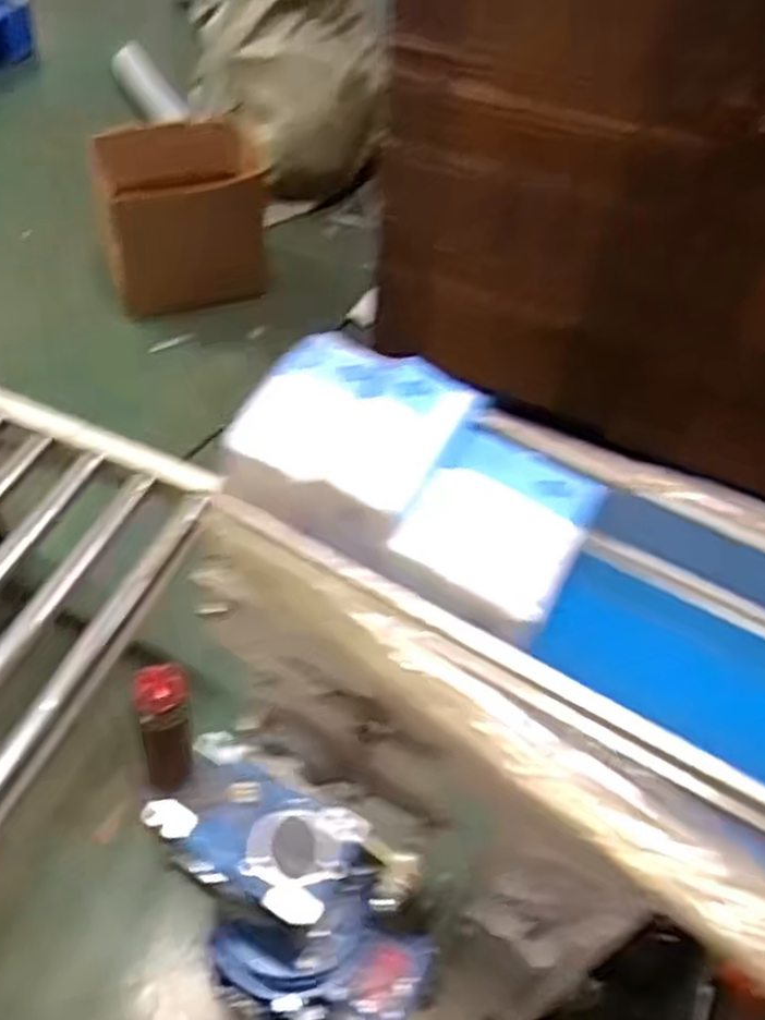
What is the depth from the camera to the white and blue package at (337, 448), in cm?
55.3
